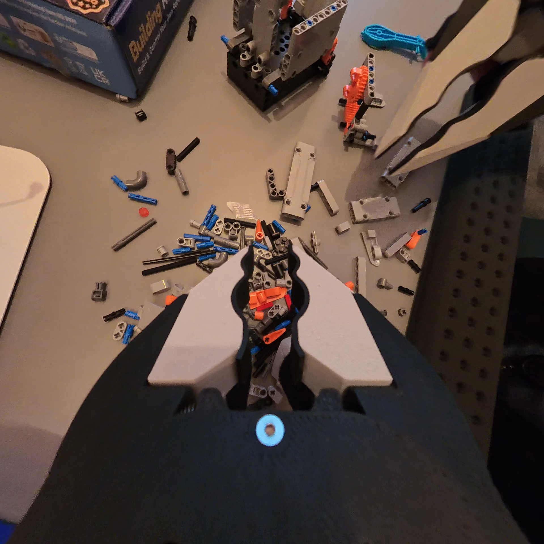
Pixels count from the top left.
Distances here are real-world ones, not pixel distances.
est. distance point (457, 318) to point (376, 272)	8.8cm
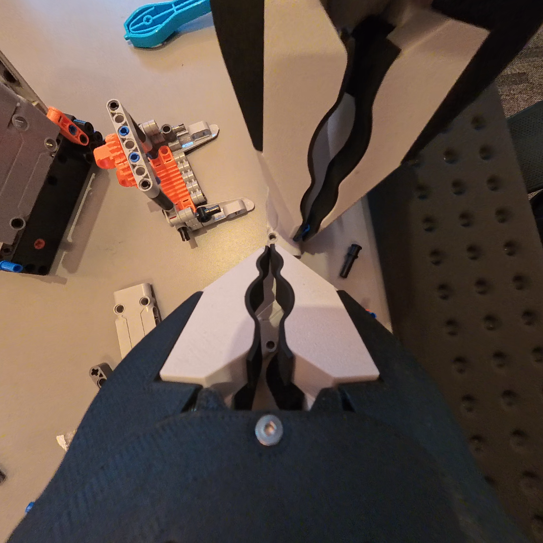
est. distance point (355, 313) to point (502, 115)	18.7cm
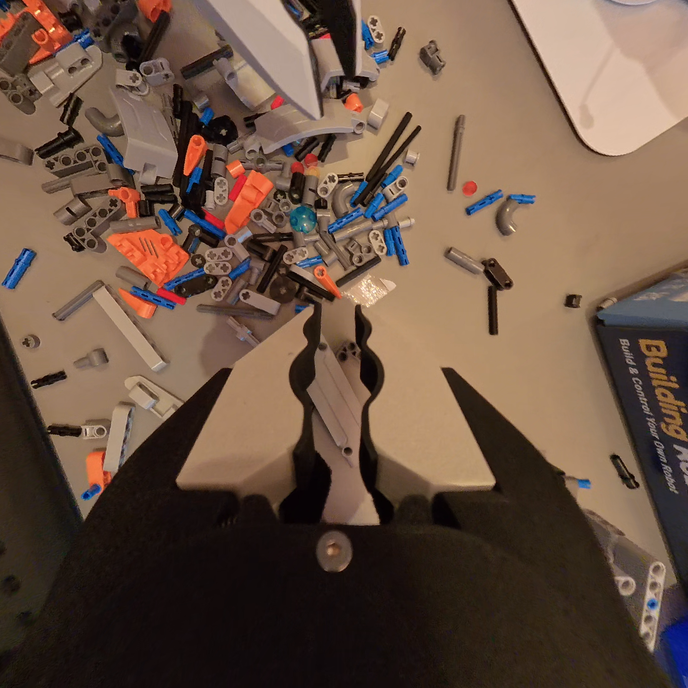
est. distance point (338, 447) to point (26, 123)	25.4cm
